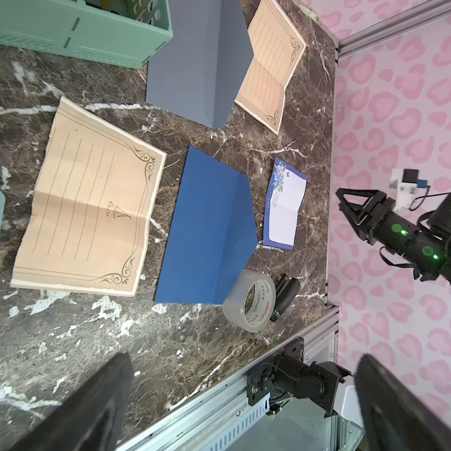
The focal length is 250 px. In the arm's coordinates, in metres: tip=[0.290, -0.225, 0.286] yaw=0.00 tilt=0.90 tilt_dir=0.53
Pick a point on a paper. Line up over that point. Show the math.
Paper: pixel (83, 249)
Where the gripper would land: (66, 266)
Error right in the picture ≈ 0.017 m
Error up in the picture ≈ 0.014 m
Picture right, in the arm's axes = (cos(yaw), sin(yaw)) = (cos(0.00), sin(0.00)) = (1.000, 0.000)
Picture up, in the arm's axes = (-sin(yaw), cos(yaw)) = (0.000, 1.000)
Move = error right × picture right + error up × picture up = 0.017 × (1.000, 0.000) + 0.014 × (0.000, 1.000) = (0.017, 0.014) m
New position = tip + move = (0.290, -0.225) + (0.017, 0.014) = (0.307, -0.211) m
Length of the move = √(0.017² + 0.014²) = 0.022 m
Lined up before the move (within 0.02 m)? 0.022 ≥ 0.02, so no
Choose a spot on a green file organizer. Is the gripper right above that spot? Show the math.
Green file organizer: pixel (118, 36)
Where the gripper would land: (66, 266)
Error right in the picture ≈ 0.037 m
Error up in the picture ≈ 0.212 m
Picture right, in the arm's axes = (cos(yaw), sin(yaw)) = (cos(0.00), sin(0.00)) = (1.000, 0.000)
Picture up, in the arm's axes = (-sin(yaw), cos(yaw)) = (0.000, 1.000)
Move = error right × picture right + error up × picture up = 0.037 × (1.000, 0.000) + 0.212 × (0.000, 1.000) = (0.037, 0.212) m
New position = tip + move = (0.290, -0.225) + (0.037, 0.212) = (0.327, -0.013) m
Length of the move = √(0.037² + 0.212²) = 0.215 m
Lined up (within 0.02 m)? 0.215 ≥ 0.02, so no
